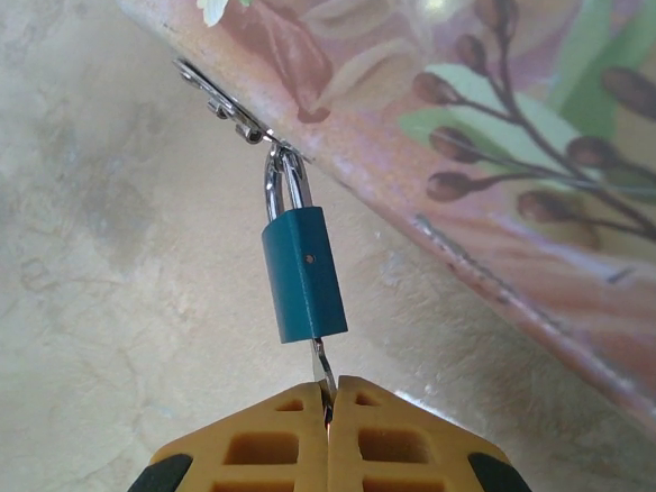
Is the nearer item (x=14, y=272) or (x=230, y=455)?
(x=230, y=455)

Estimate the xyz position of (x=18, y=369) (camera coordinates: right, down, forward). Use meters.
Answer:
(-0.186, 0.074, 0.263)

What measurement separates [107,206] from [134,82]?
6.8 centimetres

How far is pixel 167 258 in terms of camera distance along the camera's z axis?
19.5 cm

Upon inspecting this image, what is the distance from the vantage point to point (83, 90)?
26.8 cm

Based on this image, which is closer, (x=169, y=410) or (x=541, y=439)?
(x=541, y=439)

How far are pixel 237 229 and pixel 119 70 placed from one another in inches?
5.68

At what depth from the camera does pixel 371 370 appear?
5.15 inches

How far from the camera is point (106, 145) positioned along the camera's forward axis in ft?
0.793

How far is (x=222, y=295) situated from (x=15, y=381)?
0.184 m

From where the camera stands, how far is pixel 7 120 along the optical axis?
33.4 cm

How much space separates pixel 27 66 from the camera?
328 mm

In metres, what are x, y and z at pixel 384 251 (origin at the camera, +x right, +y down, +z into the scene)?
(0.017, 0.002, 0.134)

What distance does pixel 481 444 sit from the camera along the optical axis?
6.6 cm

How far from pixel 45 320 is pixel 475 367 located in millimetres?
244

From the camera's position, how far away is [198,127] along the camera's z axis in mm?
197

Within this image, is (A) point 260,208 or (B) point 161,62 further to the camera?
(B) point 161,62

